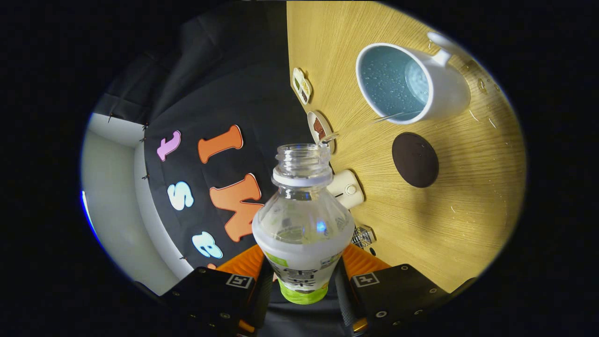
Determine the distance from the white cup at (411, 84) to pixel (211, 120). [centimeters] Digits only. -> 96.4
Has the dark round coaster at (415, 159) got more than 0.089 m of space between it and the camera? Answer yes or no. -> yes
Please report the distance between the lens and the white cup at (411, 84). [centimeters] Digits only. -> 10.0
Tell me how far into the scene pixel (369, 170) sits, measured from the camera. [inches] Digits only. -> 13.3
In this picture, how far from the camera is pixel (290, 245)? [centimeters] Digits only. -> 7.1
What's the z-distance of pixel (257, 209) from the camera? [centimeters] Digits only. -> 70.2
